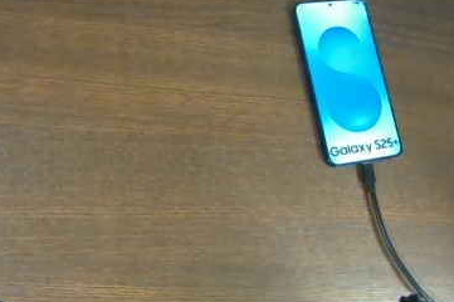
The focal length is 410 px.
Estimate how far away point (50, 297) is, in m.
0.303
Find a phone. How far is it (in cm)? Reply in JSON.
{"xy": [350, 98], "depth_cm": 37.3}
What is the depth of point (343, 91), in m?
0.373
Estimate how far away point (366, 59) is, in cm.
38.3
